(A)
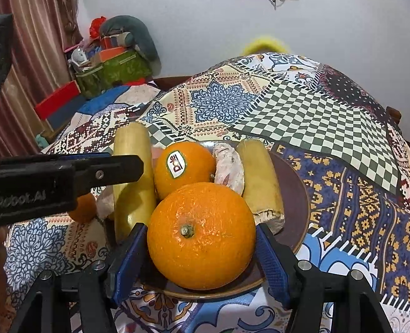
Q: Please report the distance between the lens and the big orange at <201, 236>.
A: The big orange at <201, 236> sits about 90 mm away.
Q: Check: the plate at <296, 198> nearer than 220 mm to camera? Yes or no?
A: Yes.
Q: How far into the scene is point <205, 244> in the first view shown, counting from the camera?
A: 88 mm, roughly.
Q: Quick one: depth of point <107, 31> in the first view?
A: Point <107, 31> in the first view sits about 1191 mm away.
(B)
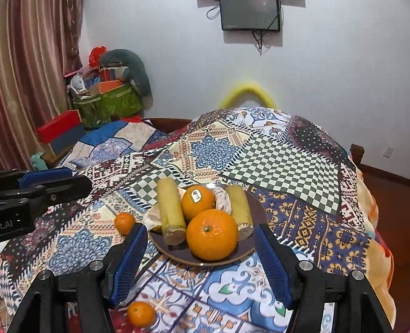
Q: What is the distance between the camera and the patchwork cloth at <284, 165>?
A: Somewhere near 441 mm.
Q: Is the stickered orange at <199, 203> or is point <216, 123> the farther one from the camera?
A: Looks like point <216, 123>.
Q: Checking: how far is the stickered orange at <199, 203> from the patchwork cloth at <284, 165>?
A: Close to 268 mm.
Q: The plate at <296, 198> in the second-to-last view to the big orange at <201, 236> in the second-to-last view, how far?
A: Close to 108 mm.
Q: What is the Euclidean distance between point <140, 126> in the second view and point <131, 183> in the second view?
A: Somewhere around 715 mm.
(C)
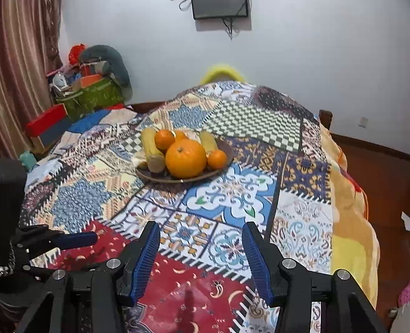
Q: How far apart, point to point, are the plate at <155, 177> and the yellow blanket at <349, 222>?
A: 342 mm or so.
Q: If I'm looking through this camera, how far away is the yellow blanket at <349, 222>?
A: The camera is 245 mm from the yellow blanket at <349, 222>.
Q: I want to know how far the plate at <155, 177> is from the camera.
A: Close to 324 mm.
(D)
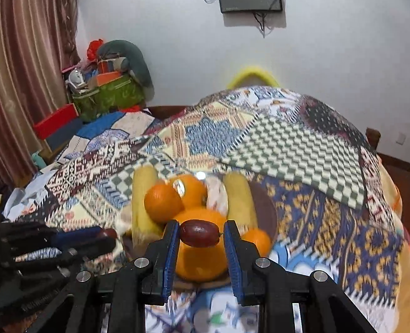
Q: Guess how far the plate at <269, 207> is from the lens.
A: Roughly 228 mm from the viewpoint.
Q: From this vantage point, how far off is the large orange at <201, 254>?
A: About 140 mm from the camera.
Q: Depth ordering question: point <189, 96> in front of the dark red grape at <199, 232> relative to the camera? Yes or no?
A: No.
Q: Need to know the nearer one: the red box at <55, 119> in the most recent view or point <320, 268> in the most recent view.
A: Point <320, 268> in the most recent view is nearer.
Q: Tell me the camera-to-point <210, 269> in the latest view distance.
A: 141 mm.
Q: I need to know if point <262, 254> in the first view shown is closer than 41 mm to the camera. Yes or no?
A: No.
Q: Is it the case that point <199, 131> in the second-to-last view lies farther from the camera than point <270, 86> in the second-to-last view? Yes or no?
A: No.
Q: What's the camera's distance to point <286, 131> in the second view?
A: Close to 540 mm.
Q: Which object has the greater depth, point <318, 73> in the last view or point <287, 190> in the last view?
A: Point <318, 73> in the last view is farther.
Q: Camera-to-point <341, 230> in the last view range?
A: I'd say 183 mm.
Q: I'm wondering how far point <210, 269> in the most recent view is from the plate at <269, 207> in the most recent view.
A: approx 120 mm
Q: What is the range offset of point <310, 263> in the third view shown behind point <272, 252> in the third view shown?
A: 118 mm, approximately.
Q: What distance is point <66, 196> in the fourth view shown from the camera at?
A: Looks like 288 mm.
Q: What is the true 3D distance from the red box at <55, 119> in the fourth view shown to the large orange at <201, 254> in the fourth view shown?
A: The distance is about 1135 mm.
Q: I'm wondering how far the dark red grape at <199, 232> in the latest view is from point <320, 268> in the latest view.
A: 151 mm
